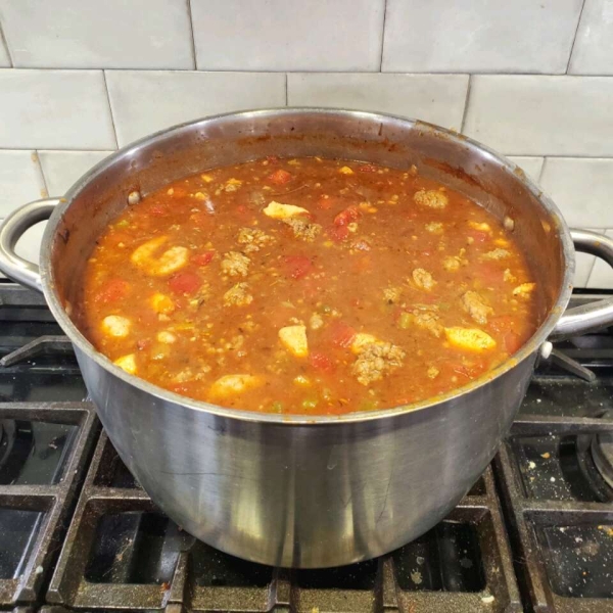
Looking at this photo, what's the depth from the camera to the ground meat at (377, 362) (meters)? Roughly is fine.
0.59 meters
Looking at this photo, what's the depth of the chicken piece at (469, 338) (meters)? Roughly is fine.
0.61 meters
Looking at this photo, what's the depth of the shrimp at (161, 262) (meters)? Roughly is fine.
0.67 meters
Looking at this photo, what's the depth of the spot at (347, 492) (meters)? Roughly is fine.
0.53 meters
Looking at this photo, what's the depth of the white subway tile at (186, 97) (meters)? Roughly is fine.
0.76 meters
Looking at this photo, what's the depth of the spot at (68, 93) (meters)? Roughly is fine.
0.76 meters
